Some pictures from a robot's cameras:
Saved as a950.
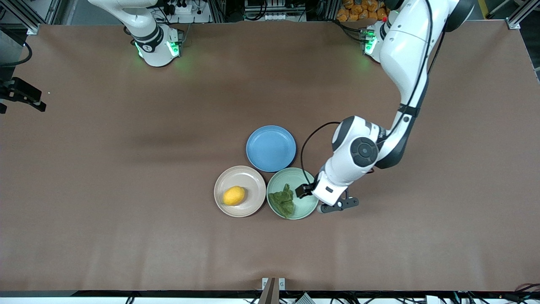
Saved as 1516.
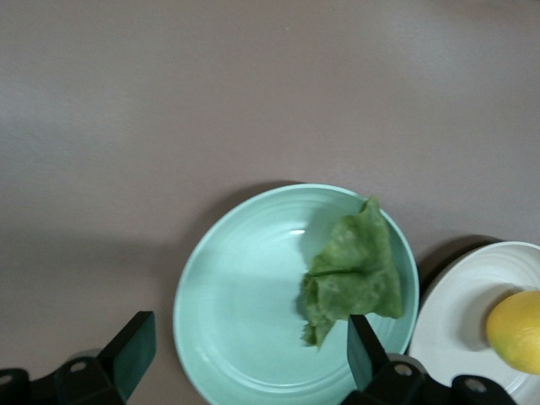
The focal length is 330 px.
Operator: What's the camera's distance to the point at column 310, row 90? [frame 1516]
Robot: 261 millimeters
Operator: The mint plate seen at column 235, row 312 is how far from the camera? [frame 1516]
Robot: 256 millimeters
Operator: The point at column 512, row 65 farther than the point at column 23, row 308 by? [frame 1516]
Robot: 73 millimeters
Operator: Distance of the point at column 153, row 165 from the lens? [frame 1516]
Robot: 239 millimeters
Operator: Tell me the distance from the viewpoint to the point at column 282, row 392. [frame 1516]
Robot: 267 millimeters
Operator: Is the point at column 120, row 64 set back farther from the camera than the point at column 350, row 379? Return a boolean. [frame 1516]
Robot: false
